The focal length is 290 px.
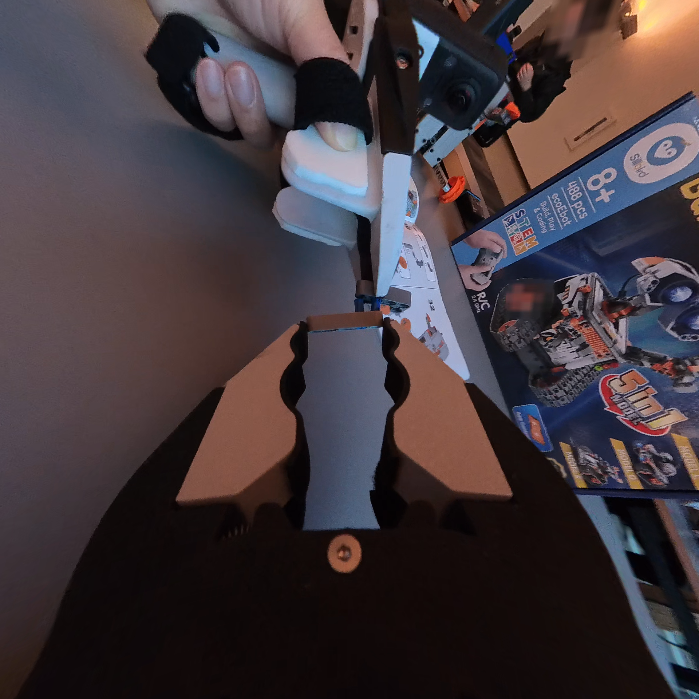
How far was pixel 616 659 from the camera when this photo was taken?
4.2cm

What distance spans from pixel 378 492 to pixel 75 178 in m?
0.219

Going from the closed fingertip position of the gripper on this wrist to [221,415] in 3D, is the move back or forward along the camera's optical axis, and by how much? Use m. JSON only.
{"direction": "back", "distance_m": 0.070}

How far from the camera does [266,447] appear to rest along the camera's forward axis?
0.241 ft

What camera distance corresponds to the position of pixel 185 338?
0.136 meters

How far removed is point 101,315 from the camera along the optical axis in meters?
0.117

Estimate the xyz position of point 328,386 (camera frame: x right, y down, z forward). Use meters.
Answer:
(-0.013, 0.023, 0.184)

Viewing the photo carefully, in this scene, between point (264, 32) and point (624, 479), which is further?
point (624, 479)

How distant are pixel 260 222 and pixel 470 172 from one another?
1.889 feet

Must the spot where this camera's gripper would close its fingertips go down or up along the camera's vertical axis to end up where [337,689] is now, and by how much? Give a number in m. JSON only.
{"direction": "down", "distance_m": 0.056}

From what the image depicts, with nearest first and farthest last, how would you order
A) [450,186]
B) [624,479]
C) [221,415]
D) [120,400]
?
[221,415] → [120,400] → [624,479] → [450,186]

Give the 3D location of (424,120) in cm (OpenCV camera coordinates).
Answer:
(9.4, -28.8, 36.8)

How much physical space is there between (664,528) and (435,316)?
174.6 cm

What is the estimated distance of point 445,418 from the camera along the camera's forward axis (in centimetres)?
8.1

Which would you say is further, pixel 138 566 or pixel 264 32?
pixel 264 32

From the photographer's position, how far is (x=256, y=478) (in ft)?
0.217

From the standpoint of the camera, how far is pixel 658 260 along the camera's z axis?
25.5cm

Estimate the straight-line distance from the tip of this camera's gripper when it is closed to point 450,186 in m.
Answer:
0.353

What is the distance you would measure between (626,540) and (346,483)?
3.058 m

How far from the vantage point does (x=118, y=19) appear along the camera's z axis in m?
0.164

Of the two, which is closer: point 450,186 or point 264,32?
point 264,32

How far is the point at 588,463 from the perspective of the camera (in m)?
0.298

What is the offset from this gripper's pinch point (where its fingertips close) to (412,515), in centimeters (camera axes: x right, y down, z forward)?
(1.4, 4.6, -9.4)

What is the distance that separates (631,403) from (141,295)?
0.389m

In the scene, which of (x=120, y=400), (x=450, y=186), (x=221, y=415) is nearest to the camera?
(x=221, y=415)

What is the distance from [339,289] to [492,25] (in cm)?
61.3

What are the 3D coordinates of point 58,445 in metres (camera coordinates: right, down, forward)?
(-0.098, 0.032, 0.099)
